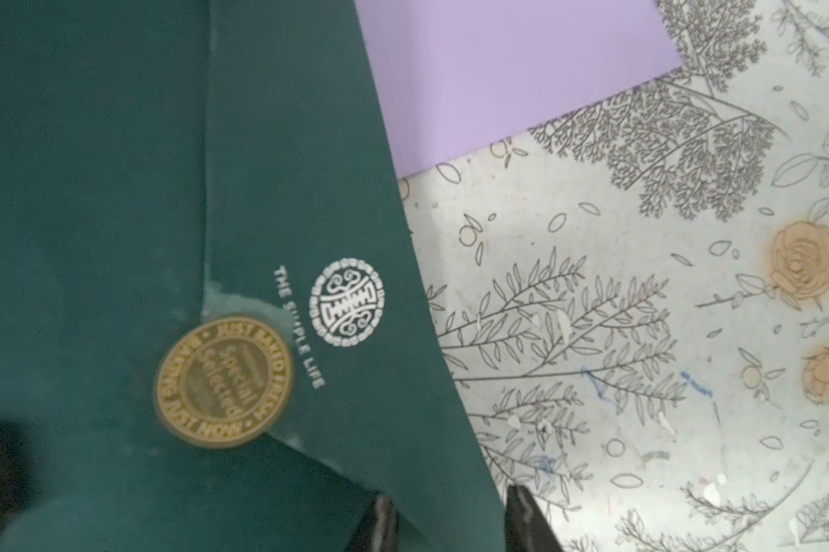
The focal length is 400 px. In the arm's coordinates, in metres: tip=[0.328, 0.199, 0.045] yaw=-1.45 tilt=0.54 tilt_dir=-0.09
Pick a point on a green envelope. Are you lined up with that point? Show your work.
Green envelope: pixel (72, 172)
Where the gripper would land: (442, 460)
Error right in the image ≈ -0.066 m
Error up in the image ≈ 0.064 m
Image right, in the arm's axes = (cos(yaw), sin(yaw)) = (cos(-1.45), sin(-1.45)) = (0.121, -0.993)
Image up, in the arm's axes = (-sin(yaw), cos(yaw)) = (0.993, 0.121)
Move = error right × image right + error up × image up = -0.066 × (0.121, -0.993) + 0.064 × (0.993, 0.121) = (0.056, 0.073) m
New position = tip + move = (0.328, 0.199) + (0.056, 0.073) = (0.384, 0.272) m
Distance to move = √(0.056² + 0.073²) = 0.092 m
Lined up (within 0.02 m)? 0.092 ≥ 0.02, so no
